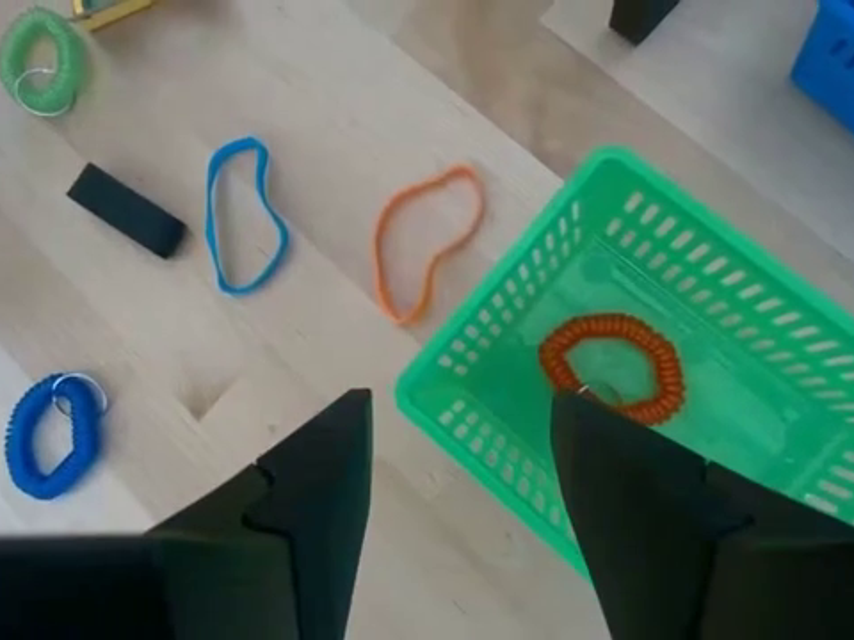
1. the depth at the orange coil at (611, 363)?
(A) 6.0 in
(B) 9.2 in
(B) 9.2 in
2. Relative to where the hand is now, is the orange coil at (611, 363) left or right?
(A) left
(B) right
(B) right
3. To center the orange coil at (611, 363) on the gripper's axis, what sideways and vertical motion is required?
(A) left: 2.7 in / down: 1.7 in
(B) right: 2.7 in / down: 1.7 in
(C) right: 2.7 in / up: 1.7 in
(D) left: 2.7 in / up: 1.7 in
(B) right: 2.7 in / down: 1.7 in
